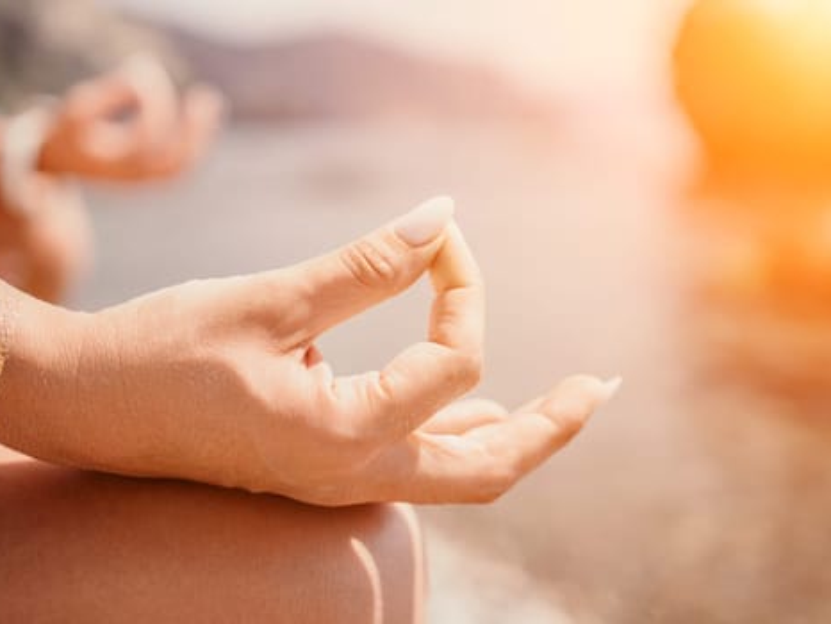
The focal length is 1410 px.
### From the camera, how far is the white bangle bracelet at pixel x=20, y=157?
887 mm

